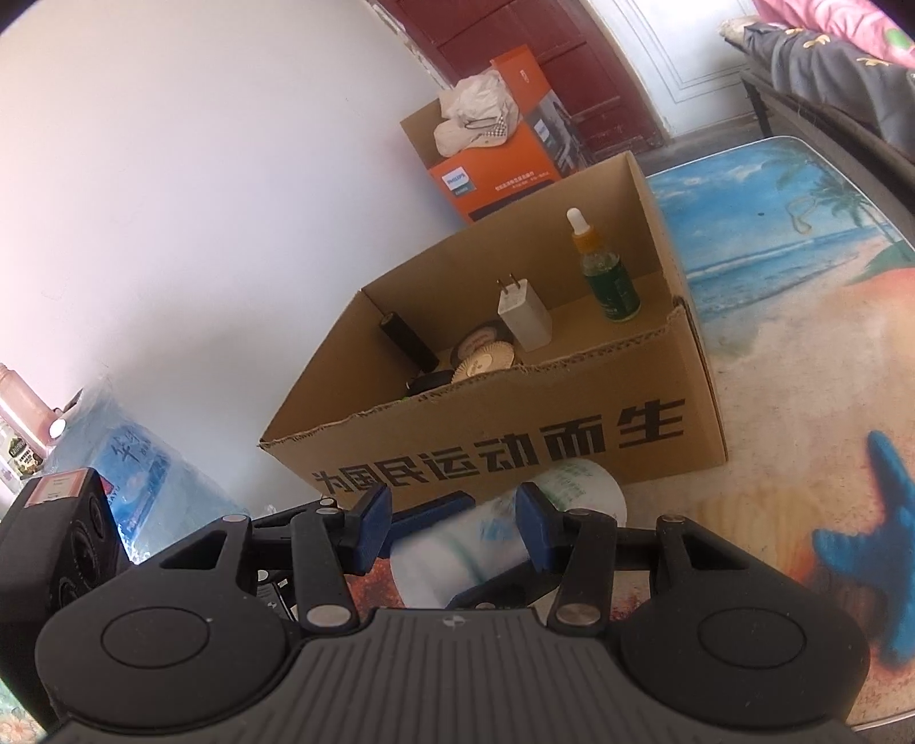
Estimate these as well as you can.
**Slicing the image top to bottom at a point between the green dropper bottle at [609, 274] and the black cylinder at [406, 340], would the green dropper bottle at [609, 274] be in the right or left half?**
Right

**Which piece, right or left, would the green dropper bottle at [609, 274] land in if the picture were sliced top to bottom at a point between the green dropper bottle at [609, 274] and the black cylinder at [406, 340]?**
Right

